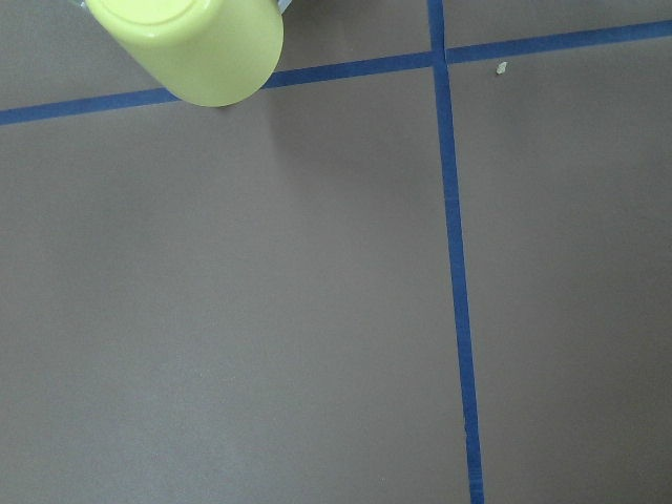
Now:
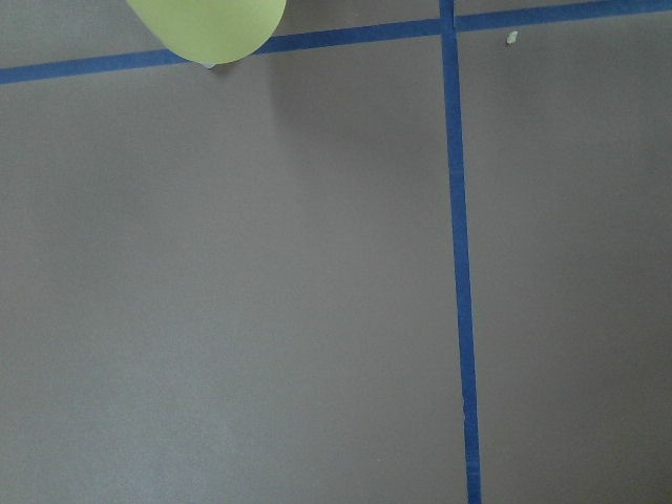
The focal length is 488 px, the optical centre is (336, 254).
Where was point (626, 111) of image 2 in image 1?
[615, 136]
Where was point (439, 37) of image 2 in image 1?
[431, 69]
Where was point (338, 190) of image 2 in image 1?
[337, 217]
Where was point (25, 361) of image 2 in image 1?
[39, 387]
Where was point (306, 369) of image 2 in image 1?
[310, 390]
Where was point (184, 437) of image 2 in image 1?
[193, 459]
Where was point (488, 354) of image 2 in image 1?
[488, 373]
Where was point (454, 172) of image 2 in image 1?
[449, 198]
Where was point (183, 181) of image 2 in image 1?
[188, 211]
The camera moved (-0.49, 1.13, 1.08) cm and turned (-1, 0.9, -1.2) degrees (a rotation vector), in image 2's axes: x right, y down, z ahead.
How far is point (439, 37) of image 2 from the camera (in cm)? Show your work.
Match in image 1: (431, 69)
Lens distortion: small
With the camera's turn undone = (431, 69) rotated by (1, -0.9, 1.2) degrees = (428, 62)
Parallax in y = 62 - 37 = 25 px
Pixels from centre = 62 - 254 = -192 px
Depth = (focal length · move down - pixels from centre · move ahead) / parallax = (488 · 1.13 - (-192) · 1.08) / 25 = (551.44 - (-207.36)) / 25 = 758.8 / 25 = 30.4 cm
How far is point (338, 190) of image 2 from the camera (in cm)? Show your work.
Match in image 1: (337, 217)
Lens distortion: small
With the camera's turn undone = (337, 217) rotated by (1, -0.9, 1.2) degrees = (330, 208)
Parallax in y = 208 - 190 = 18 px
Pixels from centre = 208 - 254 = -46 px
Depth = (focal length · move down - pixels from centre · move ahead) / parallax = (488 · 1.13 - (-46) · 1.08) / 18 = (551.44 - (-49.68)) / 18 = 601.12 / 18 = 33.4 cm
